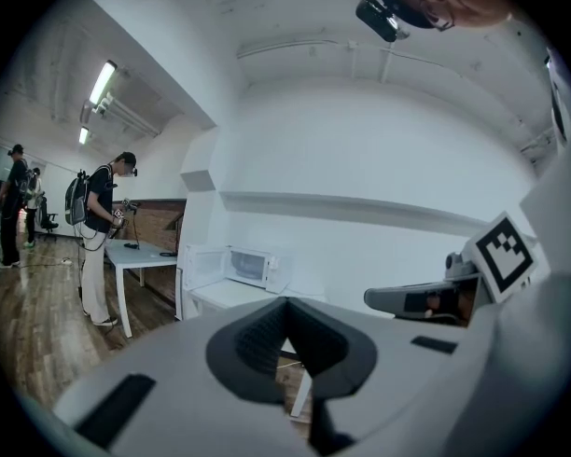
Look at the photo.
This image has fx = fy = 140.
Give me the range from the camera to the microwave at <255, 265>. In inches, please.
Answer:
41.9 in.
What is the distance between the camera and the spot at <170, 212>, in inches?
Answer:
64.7 in.
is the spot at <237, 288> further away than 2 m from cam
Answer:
No.
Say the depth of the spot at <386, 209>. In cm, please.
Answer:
104.1 cm.
